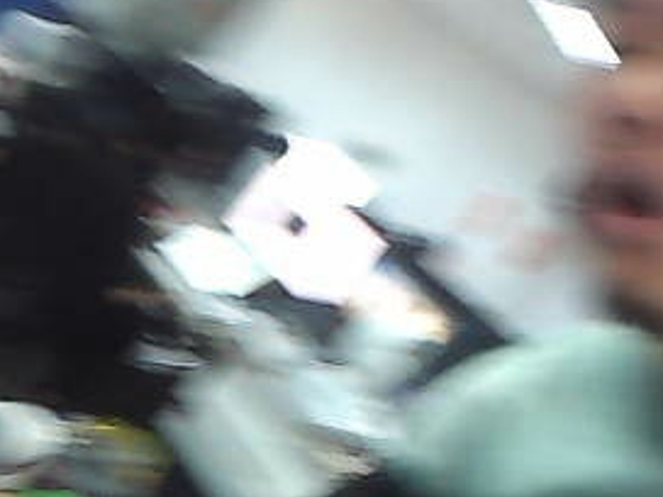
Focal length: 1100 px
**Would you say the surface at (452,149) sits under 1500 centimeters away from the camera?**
yes

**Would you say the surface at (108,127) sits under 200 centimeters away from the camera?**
no

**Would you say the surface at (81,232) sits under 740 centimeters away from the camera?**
yes

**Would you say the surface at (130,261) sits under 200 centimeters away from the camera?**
no

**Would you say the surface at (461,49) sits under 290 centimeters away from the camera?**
no

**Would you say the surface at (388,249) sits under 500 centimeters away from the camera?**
yes

